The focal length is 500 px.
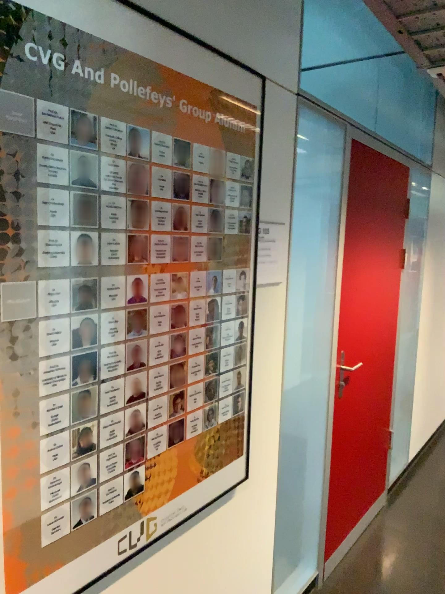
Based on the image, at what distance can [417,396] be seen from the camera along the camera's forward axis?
3623 mm

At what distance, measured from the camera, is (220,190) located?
140 cm

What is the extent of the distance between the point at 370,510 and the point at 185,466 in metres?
2.07

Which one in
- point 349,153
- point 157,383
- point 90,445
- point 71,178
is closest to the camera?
point 71,178

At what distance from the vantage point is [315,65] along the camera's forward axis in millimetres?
3789

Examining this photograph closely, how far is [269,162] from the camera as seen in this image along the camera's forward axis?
1.64 m

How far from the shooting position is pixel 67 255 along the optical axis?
1.00 metres

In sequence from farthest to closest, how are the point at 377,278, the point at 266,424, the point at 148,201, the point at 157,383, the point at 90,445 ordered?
1. the point at 377,278
2. the point at 266,424
3. the point at 157,383
4. the point at 148,201
5. the point at 90,445

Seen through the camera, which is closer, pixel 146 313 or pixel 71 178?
pixel 71 178

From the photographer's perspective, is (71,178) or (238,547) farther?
(238,547)

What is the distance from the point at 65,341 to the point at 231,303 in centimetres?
61

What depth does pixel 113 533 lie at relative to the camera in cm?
118

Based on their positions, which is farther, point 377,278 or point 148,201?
point 377,278

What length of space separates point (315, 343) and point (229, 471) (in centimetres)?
76

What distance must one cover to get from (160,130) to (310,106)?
2.93 ft

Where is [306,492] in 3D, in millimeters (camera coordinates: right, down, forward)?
(393, 938, 2314)

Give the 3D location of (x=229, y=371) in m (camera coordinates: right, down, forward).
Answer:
(0.02, 0.25, 1.53)

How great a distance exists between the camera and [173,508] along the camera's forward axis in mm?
1384

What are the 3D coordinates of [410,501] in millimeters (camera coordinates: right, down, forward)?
(1210, 1350, 3184)

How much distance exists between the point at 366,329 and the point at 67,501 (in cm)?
194

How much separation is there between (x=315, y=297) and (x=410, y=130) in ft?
6.54

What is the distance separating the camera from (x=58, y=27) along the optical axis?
0.93 metres

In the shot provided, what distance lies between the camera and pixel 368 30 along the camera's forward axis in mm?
3244
